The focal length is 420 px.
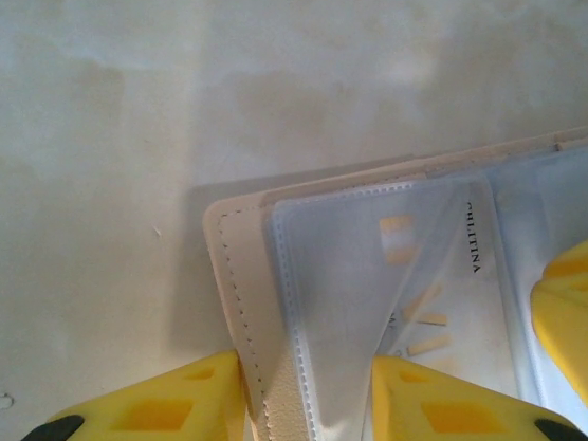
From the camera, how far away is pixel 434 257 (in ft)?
0.325

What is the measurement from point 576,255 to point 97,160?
11.2cm

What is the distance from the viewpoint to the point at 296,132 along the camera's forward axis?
10.4 centimetres

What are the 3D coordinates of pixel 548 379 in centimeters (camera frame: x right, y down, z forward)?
(6.6, 4.1, 10.6)

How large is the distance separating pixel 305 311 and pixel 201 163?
0.042 meters

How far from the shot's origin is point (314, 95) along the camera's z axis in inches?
4.14

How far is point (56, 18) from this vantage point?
9.3 centimetres

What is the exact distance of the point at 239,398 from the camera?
87 mm

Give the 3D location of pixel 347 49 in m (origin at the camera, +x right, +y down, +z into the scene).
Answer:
(0.014, -0.044, 0.108)

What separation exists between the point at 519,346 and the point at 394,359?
41 millimetres

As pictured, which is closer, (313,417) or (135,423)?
(135,423)

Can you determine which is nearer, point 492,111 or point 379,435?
point 379,435

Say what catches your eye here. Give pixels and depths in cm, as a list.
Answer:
- pale whitish credit card (448,306): 9.9 cm

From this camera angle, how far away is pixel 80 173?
0.093 m

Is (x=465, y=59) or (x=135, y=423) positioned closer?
(x=135, y=423)

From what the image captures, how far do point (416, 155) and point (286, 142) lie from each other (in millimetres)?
35

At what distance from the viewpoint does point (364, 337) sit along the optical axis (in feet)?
0.308

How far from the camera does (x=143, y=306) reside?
0.094m
